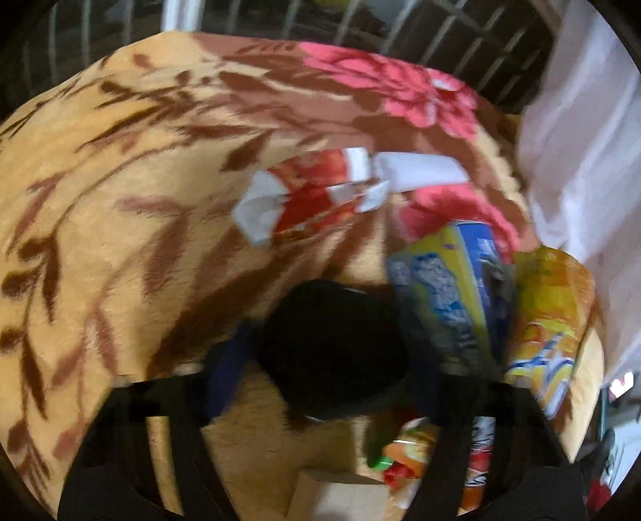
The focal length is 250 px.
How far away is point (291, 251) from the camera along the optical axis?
0.135m

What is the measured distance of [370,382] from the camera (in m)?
0.081

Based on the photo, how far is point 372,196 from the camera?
0.447 ft

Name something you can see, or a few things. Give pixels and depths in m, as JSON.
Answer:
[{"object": "thick fleece blanket", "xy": [120, 209], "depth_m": 0.108}]

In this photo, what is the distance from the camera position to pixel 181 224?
11.9 cm

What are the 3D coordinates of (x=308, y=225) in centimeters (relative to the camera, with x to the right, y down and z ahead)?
(-0.7, -1.7, 11.7)

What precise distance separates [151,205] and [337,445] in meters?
0.168

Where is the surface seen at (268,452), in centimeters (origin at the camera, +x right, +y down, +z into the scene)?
(-2.6, 9.2, 9.1)

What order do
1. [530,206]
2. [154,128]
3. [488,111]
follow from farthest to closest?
[488,111] → [530,206] → [154,128]

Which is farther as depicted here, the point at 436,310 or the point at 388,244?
the point at 388,244

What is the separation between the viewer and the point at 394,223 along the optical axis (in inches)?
6.74

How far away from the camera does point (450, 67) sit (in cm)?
41.7

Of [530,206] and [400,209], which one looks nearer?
[400,209]

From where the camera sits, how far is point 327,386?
0.275 feet

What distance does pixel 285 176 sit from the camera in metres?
0.115

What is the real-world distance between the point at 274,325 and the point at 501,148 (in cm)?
52.1

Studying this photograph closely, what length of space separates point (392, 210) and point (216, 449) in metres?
0.188

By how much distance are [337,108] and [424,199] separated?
13.2cm
